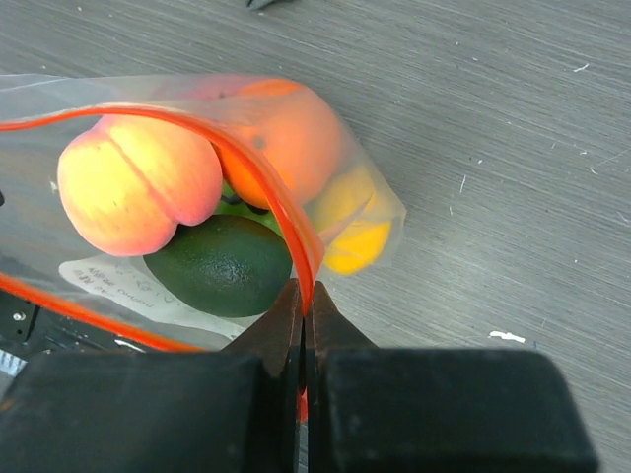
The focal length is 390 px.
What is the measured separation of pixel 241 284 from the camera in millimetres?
215

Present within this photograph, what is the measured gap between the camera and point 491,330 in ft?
1.20

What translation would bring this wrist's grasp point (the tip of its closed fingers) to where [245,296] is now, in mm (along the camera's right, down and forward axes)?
(-34, 13, 68)

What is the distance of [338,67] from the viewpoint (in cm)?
36.3

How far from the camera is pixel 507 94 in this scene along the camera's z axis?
1.123ft

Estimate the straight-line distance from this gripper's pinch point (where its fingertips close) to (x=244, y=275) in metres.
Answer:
0.07

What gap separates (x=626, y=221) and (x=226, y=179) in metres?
0.35

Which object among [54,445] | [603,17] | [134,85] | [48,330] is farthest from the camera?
[48,330]

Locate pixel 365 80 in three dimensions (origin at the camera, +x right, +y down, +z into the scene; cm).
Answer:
(5.1, -15.0, 36.1)

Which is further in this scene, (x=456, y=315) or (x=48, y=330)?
(x=48, y=330)

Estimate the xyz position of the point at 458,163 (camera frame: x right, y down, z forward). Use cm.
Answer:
(13.7, -7.2, 35.5)

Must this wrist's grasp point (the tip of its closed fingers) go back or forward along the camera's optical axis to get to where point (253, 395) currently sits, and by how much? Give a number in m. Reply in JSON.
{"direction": "back", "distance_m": 0.106}

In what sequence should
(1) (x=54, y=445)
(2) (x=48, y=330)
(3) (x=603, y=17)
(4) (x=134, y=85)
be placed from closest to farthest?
(1) (x=54, y=445) → (3) (x=603, y=17) → (4) (x=134, y=85) → (2) (x=48, y=330)

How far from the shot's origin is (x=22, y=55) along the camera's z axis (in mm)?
415

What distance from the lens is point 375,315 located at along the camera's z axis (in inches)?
15.05

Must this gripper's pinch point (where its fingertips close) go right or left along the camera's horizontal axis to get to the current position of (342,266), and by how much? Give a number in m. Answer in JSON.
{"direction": "right", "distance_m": 0.032}

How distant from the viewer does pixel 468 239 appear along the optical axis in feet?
1.18

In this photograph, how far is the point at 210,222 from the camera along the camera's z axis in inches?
8.69

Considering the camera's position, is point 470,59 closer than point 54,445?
No

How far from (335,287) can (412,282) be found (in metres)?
0.07

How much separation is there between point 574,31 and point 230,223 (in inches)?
13.31

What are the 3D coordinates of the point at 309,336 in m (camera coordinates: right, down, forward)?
(0.000, 0.023, 0.093)

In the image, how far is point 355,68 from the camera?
361mm

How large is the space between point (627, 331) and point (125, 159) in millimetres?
426

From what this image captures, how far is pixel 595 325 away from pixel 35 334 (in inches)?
23.23

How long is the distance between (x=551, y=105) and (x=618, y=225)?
4.76 inches
